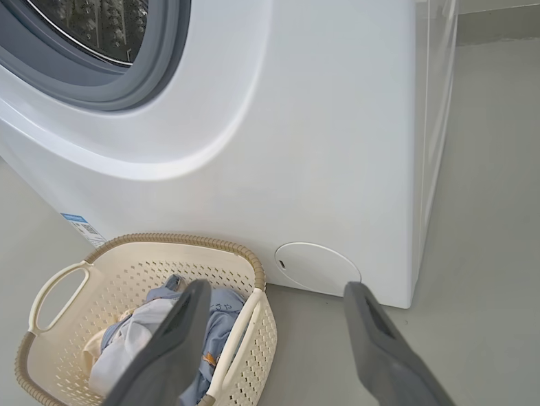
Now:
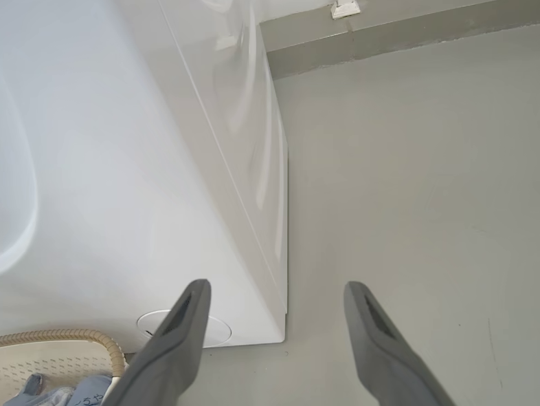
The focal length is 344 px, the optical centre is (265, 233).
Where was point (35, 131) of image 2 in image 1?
[270, 32]
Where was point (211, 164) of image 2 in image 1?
[418, 95]
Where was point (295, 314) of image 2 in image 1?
[425, 289]
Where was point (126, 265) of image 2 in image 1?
[292, 189]
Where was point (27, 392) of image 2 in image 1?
[168, 287]
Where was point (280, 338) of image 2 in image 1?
[406, 305]
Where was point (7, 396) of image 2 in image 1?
[150, 287]
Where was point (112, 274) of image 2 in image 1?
[275, 195]
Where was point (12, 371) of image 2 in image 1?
[159, 267]
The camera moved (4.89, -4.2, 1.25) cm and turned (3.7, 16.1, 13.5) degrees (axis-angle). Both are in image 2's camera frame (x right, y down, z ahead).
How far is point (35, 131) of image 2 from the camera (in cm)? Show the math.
In image 1: (270, 32)
Lens distortion: small
With the camera's turn undone = (270, 32) rotated by (-3.7, -16.1, -13.5) degrees = (127, 67)
Shift in x = 127 − 35 = 92 px
Pixels from centre = 127 − 265 = -138 px
Depth = (focal length × move right − pixels from centre × move ahead) ÷ shift = (344 × 4.89 − (-138) × 1.25) ÷ 92 = (1682.16 − (-172.5)) ÷ 92 = 1854.66 ÷ 92 = 20.2 cm
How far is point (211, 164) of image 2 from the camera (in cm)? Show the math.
In image 1: (418, 95)
Lens distortion: small
With the camera's turn undone = (418, 95) rotated by (-3.7, -16.1, -13.5) degrees = (281, 110)
Shift in x = 281 − 211 = 70 px
Pixels from centre = 281 − 265 = 16 px
Depth = (focal length × move right − pixels from centre × move ahead) ÷ shift = (344 × 4.89 − 16 × 1.25) ÷ 70 = (1682.16 − 20) ÷ 70 = 1662.16 ÷ 70 = 23.7 cm
